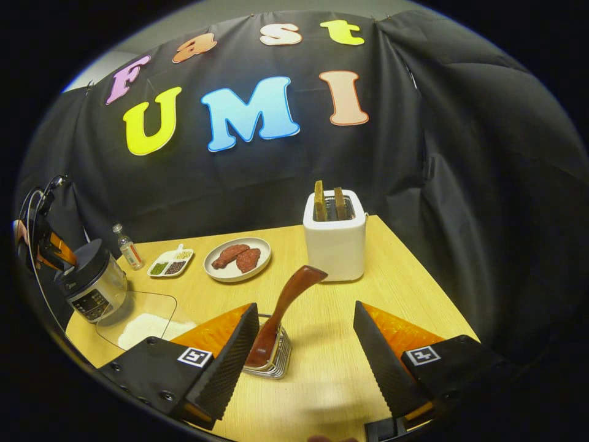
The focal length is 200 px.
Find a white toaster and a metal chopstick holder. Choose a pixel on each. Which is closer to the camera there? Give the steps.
White toaster: pixel (335, 236), depth: about 35.1 cm
Metal chopstick holder: pixel (275, 360), depth: about 18.5 cm
Comparison: 18.5 < 35.1
Answer: metal chopstick holder
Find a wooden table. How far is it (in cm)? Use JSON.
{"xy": [402, 294], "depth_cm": 32.6}
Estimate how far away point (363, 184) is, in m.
0.76
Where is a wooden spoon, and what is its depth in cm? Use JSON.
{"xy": [286, 301], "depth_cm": 20.2}
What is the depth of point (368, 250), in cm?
48.9
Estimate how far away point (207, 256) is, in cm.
52.0
